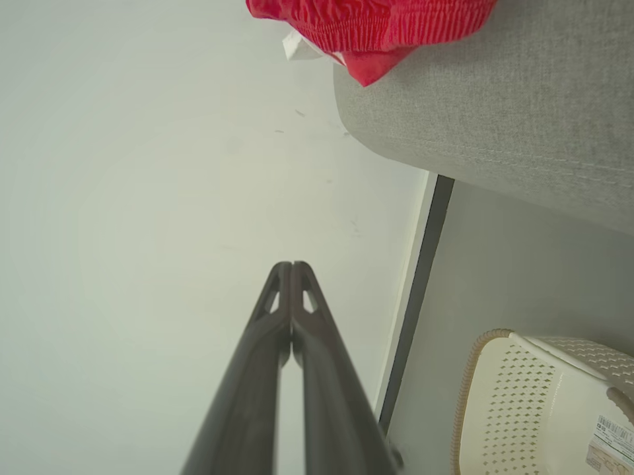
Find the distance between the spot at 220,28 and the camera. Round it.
51 cm
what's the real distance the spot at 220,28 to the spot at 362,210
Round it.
40 cm
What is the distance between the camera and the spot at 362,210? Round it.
67 cm
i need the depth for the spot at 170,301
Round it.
67 cm
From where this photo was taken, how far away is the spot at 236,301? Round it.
70 cm
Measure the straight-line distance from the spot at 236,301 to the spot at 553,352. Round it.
56 cm
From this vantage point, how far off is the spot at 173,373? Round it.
74 cm
